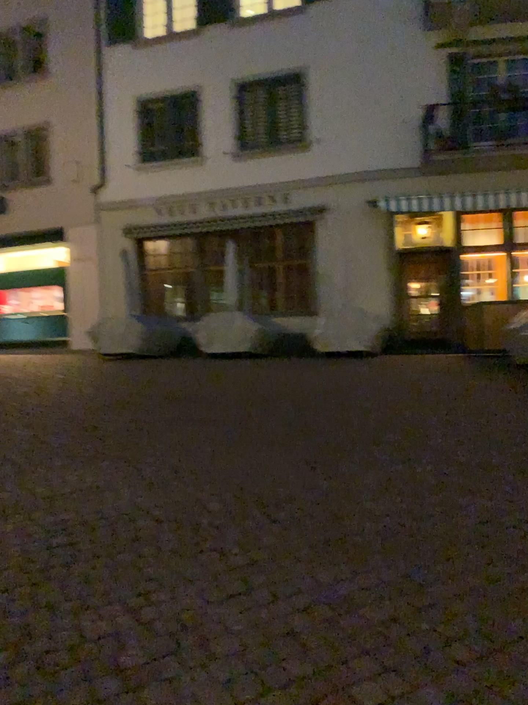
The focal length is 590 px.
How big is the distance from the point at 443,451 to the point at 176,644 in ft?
9.14

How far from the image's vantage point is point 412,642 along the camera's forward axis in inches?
80.2

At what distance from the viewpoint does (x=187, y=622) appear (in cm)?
220

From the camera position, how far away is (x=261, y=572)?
8.41 feet

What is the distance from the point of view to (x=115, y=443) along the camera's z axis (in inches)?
192

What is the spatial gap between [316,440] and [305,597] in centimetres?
240

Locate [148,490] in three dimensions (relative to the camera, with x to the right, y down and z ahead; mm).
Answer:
(-720, 915, 3688)

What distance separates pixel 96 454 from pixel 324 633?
290cm

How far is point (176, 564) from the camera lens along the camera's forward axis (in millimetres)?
2660

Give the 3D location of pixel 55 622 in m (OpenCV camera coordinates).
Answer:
(-0.79, 1.06, 2.23)

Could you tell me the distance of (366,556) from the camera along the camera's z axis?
8.79ft

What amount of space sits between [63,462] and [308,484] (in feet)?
6.24

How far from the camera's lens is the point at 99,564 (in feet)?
8.81

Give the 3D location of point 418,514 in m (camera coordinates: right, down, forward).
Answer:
(0.83, 0.91, 3.13)

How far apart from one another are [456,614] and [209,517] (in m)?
1.44

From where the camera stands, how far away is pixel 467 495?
3404 mm

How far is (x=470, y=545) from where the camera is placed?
9.02 feet
